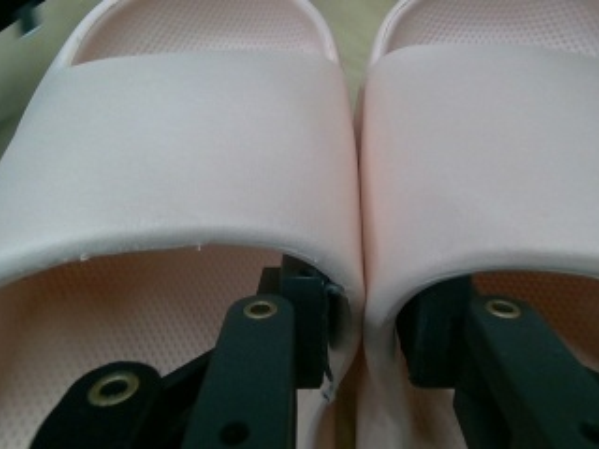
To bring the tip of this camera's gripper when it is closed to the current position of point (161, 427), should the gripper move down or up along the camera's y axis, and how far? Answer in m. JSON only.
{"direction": "down", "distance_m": 0.022}

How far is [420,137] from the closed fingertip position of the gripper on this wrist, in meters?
0.034

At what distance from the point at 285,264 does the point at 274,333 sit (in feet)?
0.066

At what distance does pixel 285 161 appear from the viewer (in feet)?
0.301

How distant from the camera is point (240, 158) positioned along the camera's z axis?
0.090m

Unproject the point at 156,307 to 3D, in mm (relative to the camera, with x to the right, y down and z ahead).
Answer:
(-53, 31, 155)

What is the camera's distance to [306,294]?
0.257 feet

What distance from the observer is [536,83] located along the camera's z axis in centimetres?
10.0

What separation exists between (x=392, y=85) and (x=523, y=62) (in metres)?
0.037

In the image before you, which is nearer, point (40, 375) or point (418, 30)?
point (40, 375)

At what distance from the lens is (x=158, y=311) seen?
15.5cm

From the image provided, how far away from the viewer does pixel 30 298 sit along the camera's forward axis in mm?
123

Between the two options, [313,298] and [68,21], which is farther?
[68,21]

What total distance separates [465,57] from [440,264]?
7.6 cm

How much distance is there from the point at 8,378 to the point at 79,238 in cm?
6.3

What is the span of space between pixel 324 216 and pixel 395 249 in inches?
0.65

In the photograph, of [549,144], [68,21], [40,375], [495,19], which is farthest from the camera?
[68,21]

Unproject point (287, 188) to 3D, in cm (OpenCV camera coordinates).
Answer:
(-0.2, -0.8, 8.8)

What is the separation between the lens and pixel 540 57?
0.362 feet

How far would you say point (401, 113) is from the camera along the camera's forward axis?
0.109 meters

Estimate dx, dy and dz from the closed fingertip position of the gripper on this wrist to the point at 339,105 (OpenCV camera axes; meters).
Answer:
(-0.003, -0.044, 0.016)

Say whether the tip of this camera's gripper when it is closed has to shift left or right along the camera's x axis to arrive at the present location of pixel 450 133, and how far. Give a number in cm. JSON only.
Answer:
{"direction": "right", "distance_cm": 1.9}

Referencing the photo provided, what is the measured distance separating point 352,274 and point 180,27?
0.454 feet

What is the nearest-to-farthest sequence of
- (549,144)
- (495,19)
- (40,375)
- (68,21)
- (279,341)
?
(279,341) → (549,144) → (40,375) → (495,19) → (68,21)

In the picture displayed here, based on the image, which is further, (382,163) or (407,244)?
(382,163)

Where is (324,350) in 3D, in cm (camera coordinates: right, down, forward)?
(0.5, 2.5, 8.0)

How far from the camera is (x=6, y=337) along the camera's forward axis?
4.42 inches
